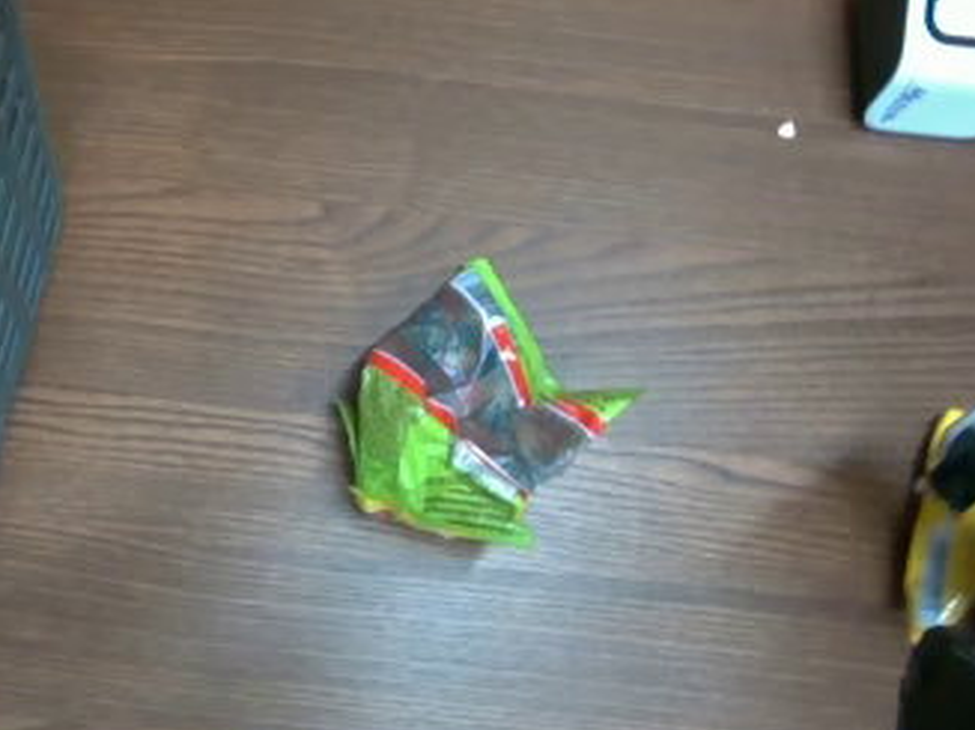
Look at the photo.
axial distance tip to the pale green packet (centimetres): 34.2
the pale green packet lateral offset from jaws (centimetres): 4.4 right
